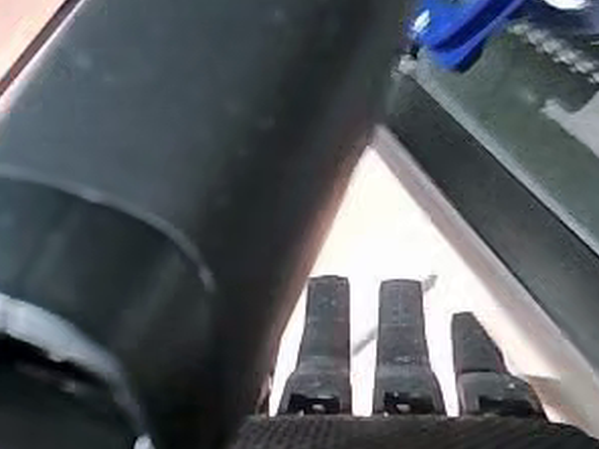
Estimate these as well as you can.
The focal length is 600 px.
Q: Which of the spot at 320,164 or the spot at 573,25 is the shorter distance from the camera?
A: The spot at 320,164.
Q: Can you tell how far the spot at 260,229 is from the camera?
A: ~62 millimetres.
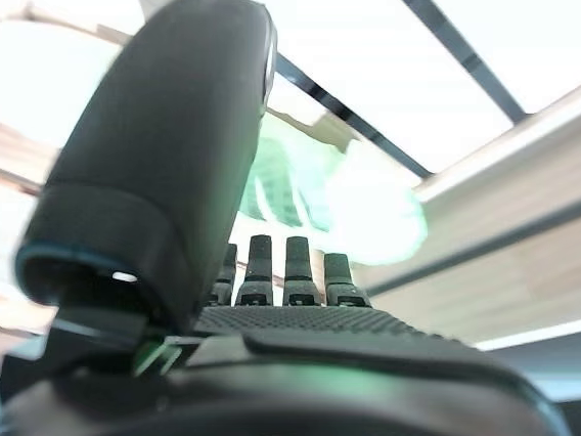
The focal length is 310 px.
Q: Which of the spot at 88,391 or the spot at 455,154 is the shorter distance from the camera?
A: The spot at 88,391.
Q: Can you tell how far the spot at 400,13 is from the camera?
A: ~175 millimetres.
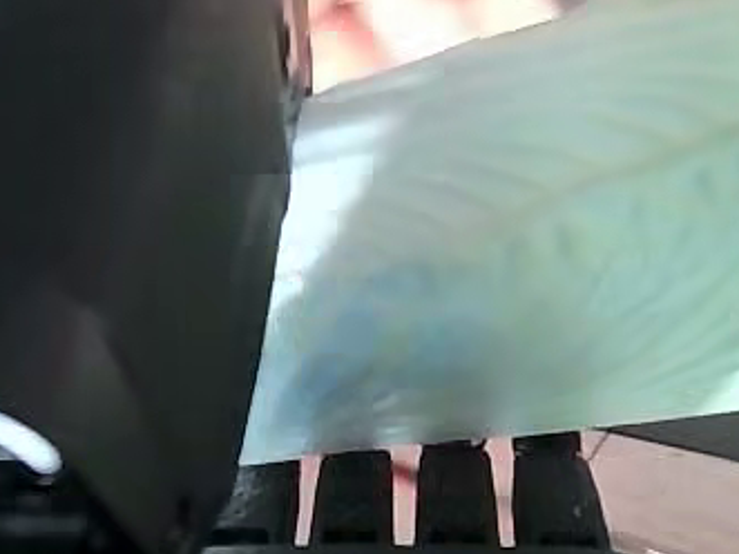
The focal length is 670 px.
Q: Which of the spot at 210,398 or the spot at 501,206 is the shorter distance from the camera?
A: The spot at 210,398.
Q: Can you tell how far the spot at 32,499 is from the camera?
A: ~50 millimetres.
